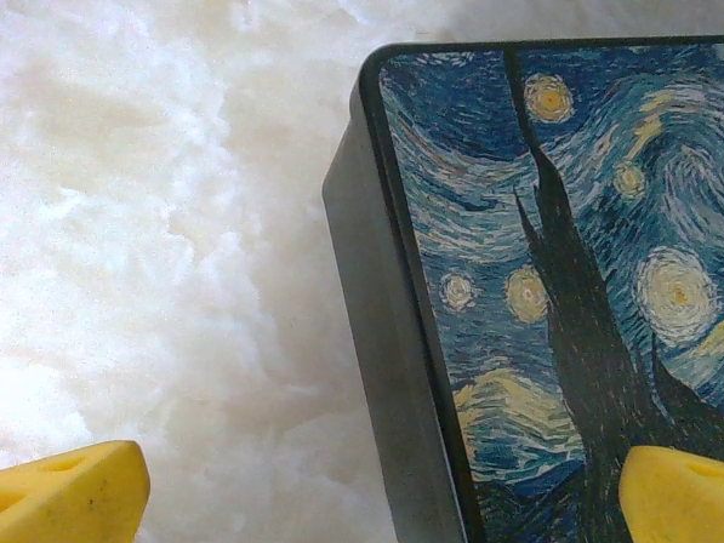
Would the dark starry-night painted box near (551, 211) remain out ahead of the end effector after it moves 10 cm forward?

nope

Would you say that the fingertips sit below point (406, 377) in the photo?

yep

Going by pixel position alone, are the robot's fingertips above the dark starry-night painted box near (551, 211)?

nope

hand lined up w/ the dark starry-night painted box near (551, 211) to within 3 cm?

nope

